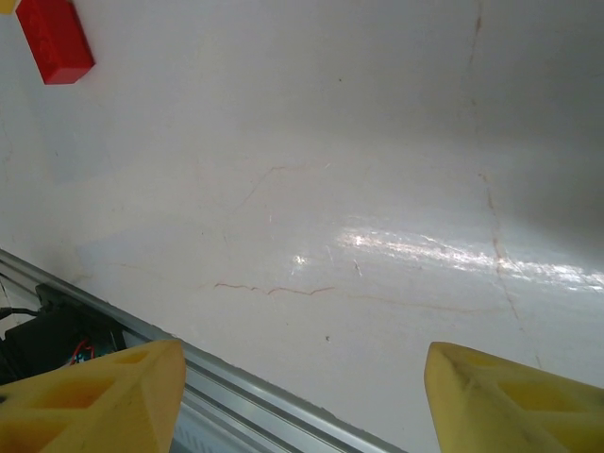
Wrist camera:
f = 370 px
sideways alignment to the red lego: left 16 cm
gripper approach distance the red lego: 19 cm
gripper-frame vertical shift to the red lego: up 7 cm
